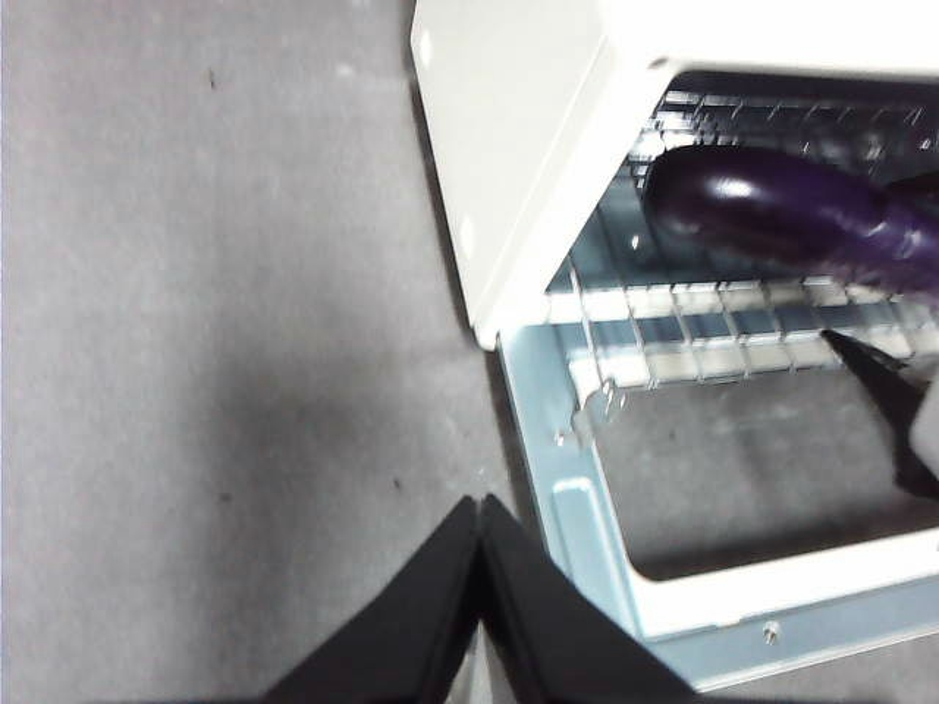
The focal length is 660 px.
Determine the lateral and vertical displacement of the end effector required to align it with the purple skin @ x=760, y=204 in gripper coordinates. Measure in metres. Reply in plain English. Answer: In the gripper's frame, pointing the fingers straight at the purple skin @ x=760, y=204 calls for a shift of 0.10 m right and 0.04 m up.
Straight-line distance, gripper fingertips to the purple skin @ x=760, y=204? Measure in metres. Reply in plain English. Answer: The distance separating the purple skin @ x=760, y=204 from the fingertips is 0.18 m.
